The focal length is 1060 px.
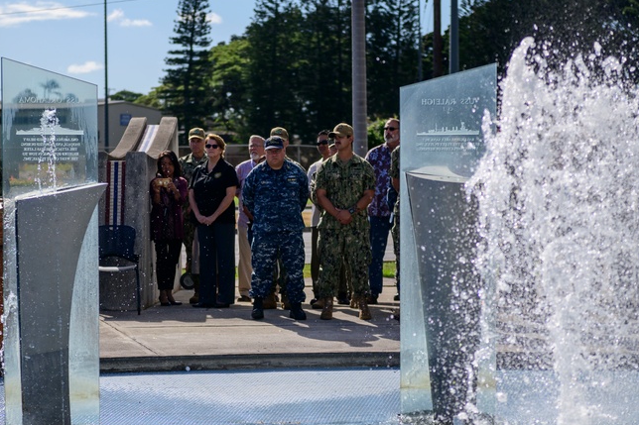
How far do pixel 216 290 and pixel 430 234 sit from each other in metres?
5.46

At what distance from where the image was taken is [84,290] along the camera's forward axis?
6.26m

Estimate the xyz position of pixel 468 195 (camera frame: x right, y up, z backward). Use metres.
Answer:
(0.88, 0.10, -6.32)

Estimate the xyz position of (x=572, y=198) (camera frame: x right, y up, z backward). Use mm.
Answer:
(2818, 151, -12026)

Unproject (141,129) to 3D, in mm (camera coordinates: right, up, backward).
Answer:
(-2112, 990, -12487)

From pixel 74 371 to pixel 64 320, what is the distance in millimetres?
337

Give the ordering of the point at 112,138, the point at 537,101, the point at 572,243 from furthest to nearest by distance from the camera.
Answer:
the point at 112,138 → the point at 572,243 → the point at 537,101

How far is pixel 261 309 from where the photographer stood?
10.5 m

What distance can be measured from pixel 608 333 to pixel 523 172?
359 cm

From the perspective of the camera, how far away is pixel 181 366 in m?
8.19

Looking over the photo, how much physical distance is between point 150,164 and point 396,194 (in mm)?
2689

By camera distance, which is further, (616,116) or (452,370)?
(616,116)

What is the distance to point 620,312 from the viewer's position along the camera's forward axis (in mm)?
11339

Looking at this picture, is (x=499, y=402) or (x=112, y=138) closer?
(x=499, y=402)

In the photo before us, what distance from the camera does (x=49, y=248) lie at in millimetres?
5970

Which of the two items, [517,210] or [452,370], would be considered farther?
[517,210]

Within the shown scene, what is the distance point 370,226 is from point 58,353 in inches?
227

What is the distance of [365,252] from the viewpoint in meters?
10.5

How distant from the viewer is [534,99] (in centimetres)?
610

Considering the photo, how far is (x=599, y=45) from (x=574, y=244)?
43996mm

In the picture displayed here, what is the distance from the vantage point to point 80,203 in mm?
6138

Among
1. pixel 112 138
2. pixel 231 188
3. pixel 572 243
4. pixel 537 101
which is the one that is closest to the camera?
pixel 537 101

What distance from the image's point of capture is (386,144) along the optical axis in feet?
37.4
